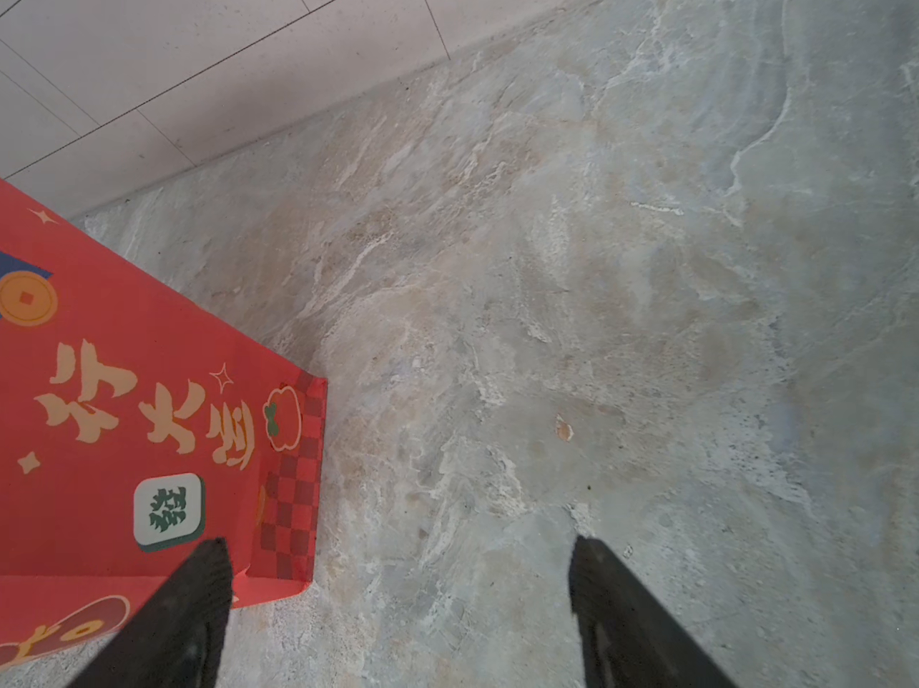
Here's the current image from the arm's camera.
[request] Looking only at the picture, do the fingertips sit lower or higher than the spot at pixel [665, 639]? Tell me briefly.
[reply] In the picture, the fingertips appear higher than the spot at pixel [665, 639].
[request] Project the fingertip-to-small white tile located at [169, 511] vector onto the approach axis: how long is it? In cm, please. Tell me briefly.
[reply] Looks like 8.1 cm.
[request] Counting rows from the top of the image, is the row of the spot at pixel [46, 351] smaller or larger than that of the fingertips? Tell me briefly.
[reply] The row number is smaller for the spot at pixel [46, 351].
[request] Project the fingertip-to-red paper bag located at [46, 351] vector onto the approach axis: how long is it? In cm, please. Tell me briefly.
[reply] Roughly 8.9 cm.
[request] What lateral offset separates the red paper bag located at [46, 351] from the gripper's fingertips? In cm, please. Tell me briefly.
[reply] From here, 12.7 cm to the left.
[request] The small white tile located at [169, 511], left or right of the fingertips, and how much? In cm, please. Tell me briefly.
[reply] From here, 9.3 cm to the left.
